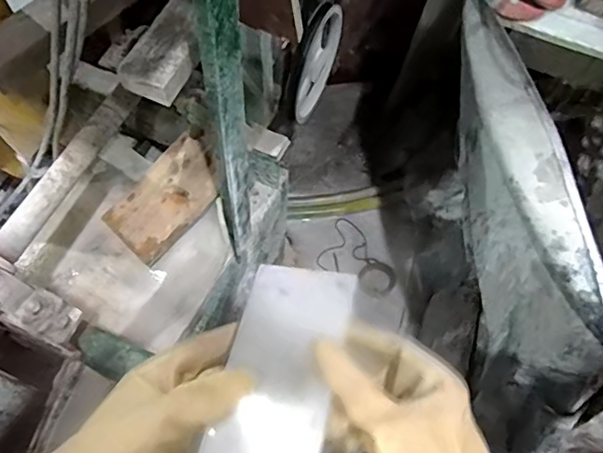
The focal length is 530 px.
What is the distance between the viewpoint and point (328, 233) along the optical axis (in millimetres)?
1408

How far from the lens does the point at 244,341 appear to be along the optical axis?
0.367m

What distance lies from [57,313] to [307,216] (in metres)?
0.826

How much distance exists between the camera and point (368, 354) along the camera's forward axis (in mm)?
362

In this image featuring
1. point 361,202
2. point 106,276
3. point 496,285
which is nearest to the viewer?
point 106,276

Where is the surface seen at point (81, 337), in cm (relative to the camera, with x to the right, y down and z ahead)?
(-31.5, 15.9, 76.4)

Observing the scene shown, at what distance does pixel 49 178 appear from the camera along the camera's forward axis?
0.715m

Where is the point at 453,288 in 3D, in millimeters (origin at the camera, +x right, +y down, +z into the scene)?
(348, 141, 1221)

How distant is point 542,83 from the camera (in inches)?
56.32

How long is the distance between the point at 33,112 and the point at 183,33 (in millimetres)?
283

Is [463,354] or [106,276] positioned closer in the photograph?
[106,276]

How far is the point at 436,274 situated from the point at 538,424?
600 millimetres

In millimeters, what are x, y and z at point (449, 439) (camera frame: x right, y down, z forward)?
(87, 125, 315)

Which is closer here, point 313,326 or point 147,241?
point 313,326

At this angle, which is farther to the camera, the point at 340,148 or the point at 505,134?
the point at 340,148

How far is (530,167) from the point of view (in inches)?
29.97

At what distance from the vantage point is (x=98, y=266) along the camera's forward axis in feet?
2.979

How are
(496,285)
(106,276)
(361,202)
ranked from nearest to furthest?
1. (106,276)
2. (496,285)
3. (361,202)

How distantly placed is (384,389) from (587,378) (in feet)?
1.421

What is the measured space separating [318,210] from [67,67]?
35.41 inches

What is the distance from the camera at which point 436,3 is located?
46.03 inches

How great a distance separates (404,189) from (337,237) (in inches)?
8.74

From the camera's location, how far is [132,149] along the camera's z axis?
1.045 meters
